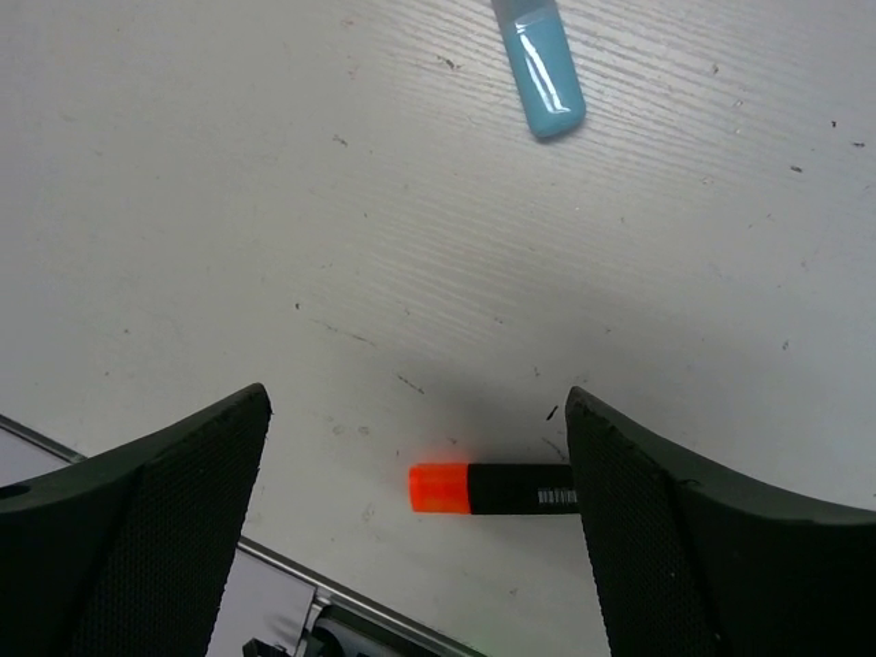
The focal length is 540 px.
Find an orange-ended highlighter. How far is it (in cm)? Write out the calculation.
Location: (485, 489)
Endpoints: (494, 464), (494, 513)
Apparent span = 513 − 464 = 49 px
True span ≈ 2.5 cm
Depth = focal length × true span ÷ apparent span = 540 × 2.5 ÷ 49 = 27.6 cm
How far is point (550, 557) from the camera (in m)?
0.286
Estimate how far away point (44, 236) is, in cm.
31.6
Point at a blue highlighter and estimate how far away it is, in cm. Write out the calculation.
Location: (534, 34)
Endpoints: (512, 71), (570, 55)
Apparent span = √((570 − 512)² + (71 − 55)²) = 60 px
True span ≈ 2.3 cm
Depth = focal length × true span ÷ apparent span = 540 × 2.3 ÷ 60 = 20.7 cm
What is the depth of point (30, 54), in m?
0.287
